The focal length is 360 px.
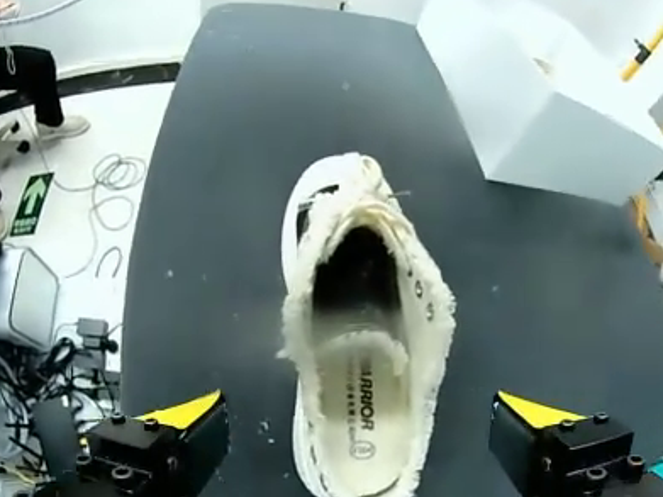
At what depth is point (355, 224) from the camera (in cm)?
22.1

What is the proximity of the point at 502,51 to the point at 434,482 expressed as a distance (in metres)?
0.433

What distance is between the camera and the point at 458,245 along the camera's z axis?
1.067 ft

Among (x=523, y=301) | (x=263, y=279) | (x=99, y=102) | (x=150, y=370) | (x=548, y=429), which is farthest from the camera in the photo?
(x=99, y=102)

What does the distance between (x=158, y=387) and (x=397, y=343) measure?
16.7cm

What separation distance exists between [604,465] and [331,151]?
0.339 metres

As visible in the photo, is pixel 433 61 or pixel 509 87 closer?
pixel 509 87

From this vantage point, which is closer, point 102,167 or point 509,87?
point 509,87

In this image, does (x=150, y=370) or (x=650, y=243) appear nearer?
(x=150, y=370)

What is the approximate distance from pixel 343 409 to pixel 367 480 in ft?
0.164

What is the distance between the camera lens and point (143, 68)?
1.377m

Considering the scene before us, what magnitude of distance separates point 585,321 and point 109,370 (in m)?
0.970

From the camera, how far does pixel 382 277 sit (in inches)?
8.66

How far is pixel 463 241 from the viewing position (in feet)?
1.080

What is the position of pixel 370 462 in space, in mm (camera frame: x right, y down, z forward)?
(23, 134, 196)

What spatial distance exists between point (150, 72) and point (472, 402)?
70.41 inches

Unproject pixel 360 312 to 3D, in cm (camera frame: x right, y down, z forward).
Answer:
(1.6, 3.6, 20.0)

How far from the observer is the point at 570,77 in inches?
20.60

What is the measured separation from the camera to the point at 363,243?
0.229 m

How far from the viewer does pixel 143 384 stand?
215mm

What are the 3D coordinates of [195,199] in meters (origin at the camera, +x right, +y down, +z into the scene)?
(-0.119, -0.044, 0.298)

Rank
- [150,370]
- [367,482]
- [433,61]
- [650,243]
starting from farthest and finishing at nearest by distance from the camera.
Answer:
[650,243], [433,61], [150,370], [367,482]

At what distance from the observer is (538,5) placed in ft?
1.579
